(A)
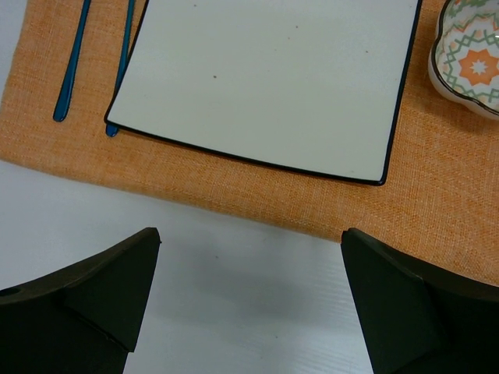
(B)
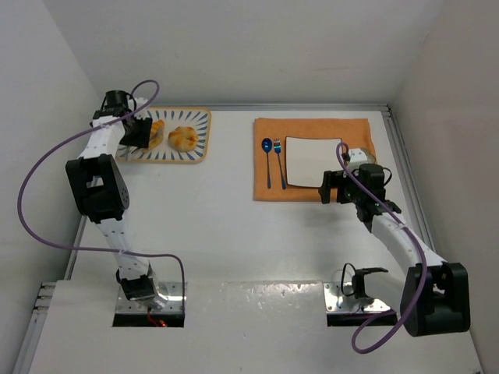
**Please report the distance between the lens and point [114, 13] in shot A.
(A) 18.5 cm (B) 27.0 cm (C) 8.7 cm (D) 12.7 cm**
B

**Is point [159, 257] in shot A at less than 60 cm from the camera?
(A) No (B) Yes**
B

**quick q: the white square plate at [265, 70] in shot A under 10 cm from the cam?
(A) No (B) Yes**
A

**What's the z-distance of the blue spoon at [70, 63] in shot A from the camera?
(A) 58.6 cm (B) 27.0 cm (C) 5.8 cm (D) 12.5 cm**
B

